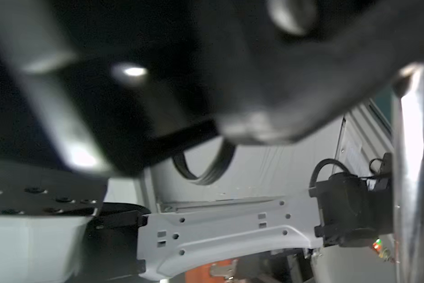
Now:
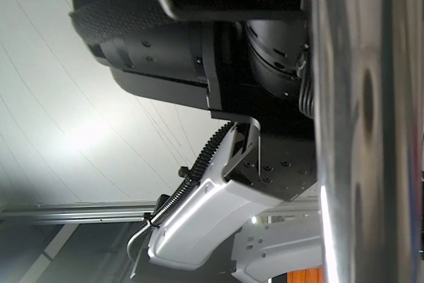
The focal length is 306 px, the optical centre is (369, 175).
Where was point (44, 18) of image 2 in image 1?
out of view
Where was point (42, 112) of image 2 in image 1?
out of view
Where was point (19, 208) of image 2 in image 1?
out of view
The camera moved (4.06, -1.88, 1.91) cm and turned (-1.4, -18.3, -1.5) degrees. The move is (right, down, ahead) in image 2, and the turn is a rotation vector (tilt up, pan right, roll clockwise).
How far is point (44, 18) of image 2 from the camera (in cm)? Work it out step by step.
In image 1: out of view, so can't triangulate
Estimated depth: about 46.3 cm
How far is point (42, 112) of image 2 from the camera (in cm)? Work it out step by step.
In image 1: out of view, so can't triangulate
Estimated depth: about 55.5 cm
